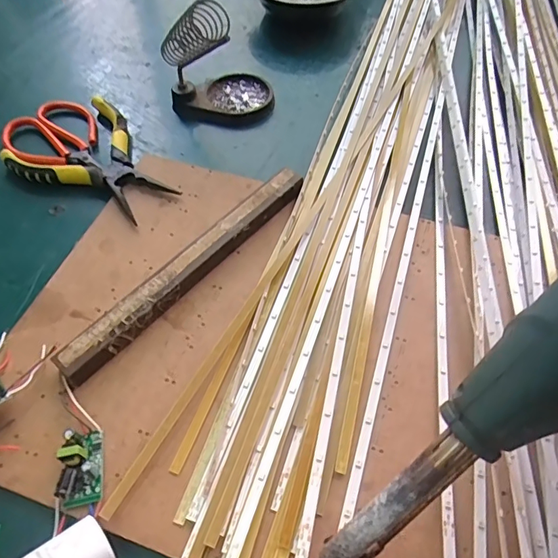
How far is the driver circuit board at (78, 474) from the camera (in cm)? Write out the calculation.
Edges: (70, 429), (66, 510)
Physical size ≈ 4.3 cm
Size in the image = √((70 - 66)² + (510 - 429)²) = 81 px
Focal length ≈ 460 px
Distance from the camera = focal length · physical size / size in the image = 460 · 4.3 / 81 = 24.4 cm
